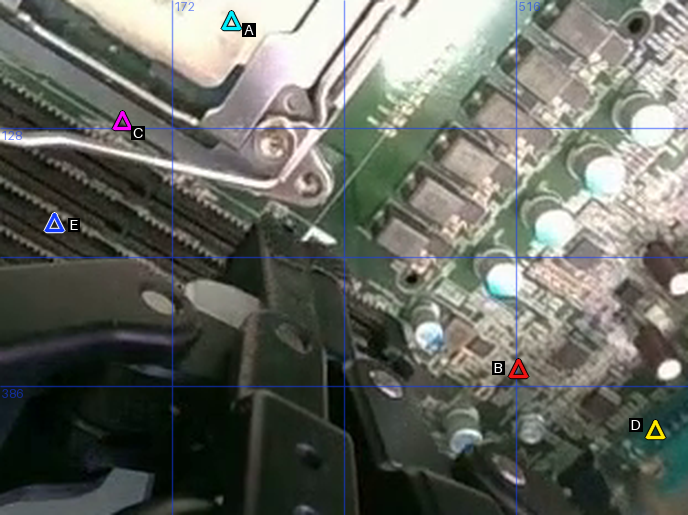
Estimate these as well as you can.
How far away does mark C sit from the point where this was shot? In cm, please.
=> Approximately 17.6 cm
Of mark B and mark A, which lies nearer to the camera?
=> Mark A
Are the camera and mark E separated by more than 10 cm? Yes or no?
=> Yes
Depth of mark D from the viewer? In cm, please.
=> Approximately 22.0 cm
